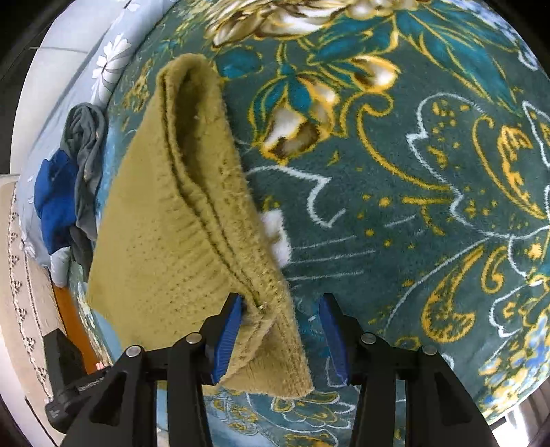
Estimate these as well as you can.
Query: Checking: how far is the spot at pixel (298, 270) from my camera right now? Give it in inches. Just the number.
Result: 4.9
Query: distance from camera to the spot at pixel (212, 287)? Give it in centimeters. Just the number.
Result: 13.6
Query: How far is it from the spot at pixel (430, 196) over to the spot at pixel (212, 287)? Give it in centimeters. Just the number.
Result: 14.2
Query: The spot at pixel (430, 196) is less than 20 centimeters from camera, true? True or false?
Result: true
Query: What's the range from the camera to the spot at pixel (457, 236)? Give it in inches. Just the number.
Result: 3.2
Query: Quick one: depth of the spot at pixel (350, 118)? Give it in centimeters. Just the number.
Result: 9.7
